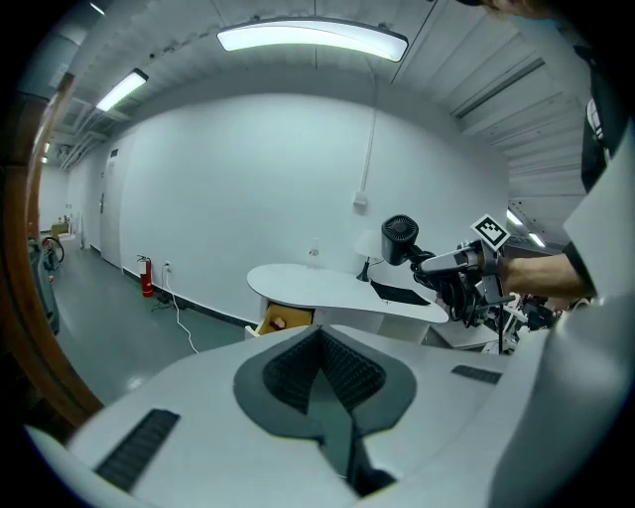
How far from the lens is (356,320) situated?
3.053 ft

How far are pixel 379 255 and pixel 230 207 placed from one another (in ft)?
3.896

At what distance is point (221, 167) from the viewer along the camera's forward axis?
1.036 meters

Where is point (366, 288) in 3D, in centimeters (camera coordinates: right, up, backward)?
(31.3, -22.0, -91.3)

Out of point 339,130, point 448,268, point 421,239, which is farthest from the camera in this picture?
point 421,239

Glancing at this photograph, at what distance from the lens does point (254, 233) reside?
1122mm

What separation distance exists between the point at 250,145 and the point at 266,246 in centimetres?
85.1

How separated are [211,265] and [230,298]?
1.119ft

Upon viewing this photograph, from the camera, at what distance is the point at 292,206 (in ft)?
3.557

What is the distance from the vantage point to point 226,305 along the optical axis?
1.242 meters

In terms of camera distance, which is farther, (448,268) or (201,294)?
(201,294)

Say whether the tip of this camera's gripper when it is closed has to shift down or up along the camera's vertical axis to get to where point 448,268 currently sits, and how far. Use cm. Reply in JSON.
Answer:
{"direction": "up", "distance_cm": 2.9}

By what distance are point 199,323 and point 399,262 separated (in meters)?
1.656

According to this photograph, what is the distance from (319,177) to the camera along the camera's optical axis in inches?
41.13

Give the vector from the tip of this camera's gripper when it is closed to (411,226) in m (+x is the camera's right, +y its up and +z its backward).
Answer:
(0.179, 0.107, -0.158)

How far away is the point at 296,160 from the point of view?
1.025m

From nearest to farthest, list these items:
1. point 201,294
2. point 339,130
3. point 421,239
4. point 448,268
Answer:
1. point 448,268
2. point 339,130
3. point 421,239
4. point 201,294

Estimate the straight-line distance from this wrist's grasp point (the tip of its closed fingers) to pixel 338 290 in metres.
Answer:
0.724

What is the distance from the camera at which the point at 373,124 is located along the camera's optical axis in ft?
3.123

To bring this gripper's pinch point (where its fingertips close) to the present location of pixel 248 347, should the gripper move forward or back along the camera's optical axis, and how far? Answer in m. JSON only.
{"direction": "back", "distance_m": 0.035}

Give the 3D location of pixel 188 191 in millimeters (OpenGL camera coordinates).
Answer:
(-1190, 569, -1070)

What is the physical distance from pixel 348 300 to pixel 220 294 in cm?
117.5

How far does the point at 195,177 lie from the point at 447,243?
235.9 cm

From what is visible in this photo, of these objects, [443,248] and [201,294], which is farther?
[201,294]

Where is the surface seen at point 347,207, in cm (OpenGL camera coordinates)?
(22.7, 34.3, -108.0)

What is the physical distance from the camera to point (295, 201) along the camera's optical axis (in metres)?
1.078
